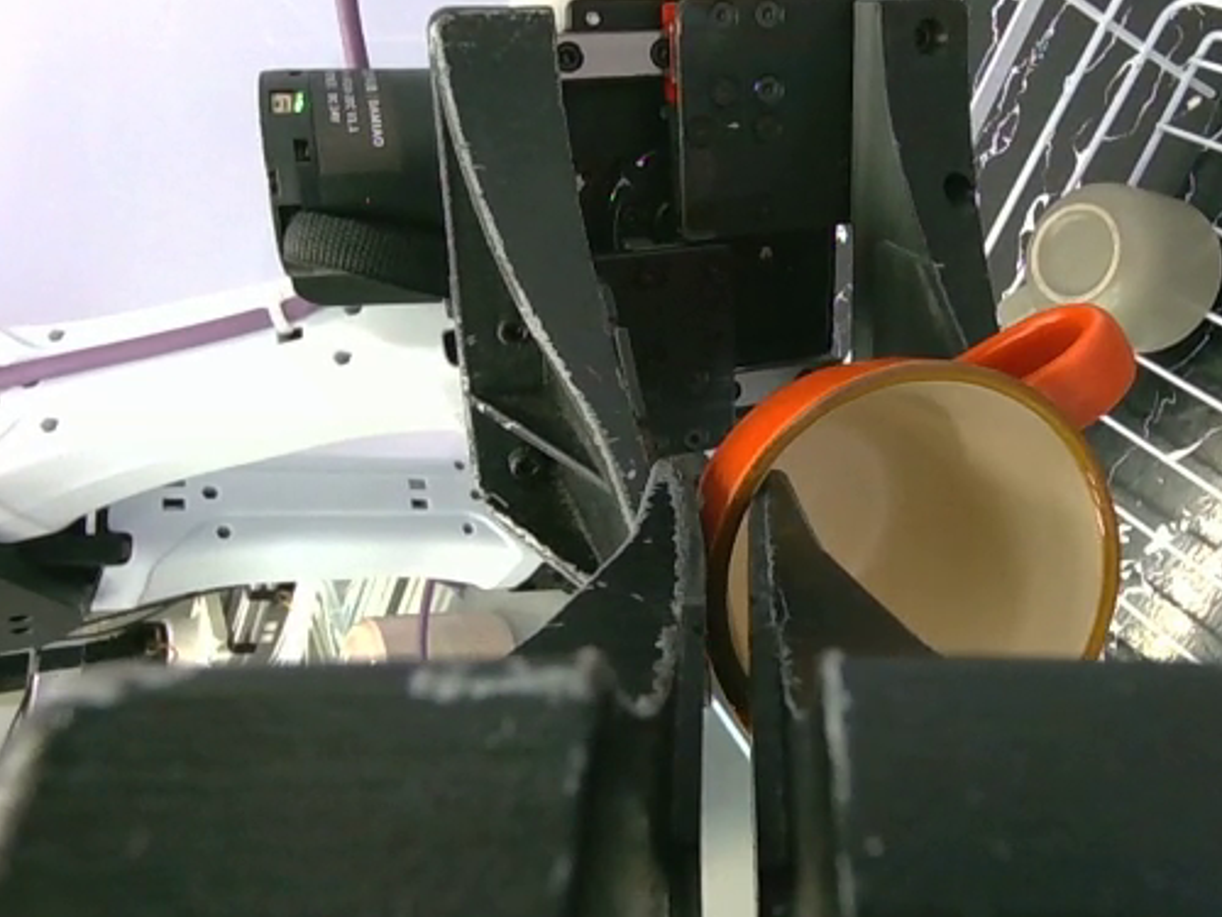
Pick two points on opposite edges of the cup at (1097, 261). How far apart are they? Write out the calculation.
Real size ≈ 7.3 cm
Edge pixels: (1030, 248), (1217, 284)
Size in the image = √((1217 - 1030)² + (284 - 248)²) = 190 px
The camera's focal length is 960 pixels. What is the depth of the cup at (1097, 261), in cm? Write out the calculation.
Depth = focal length · real size / size in the image = 960 · 7.3 / 190 = 36.9 cm
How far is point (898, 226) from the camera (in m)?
0.20
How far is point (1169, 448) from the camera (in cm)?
41.1
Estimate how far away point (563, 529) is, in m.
0.19
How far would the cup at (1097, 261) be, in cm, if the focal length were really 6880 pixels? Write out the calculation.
Depth = focal length · real size / size in the image = 6880 · 7.3 / 190 = 264.3 cm
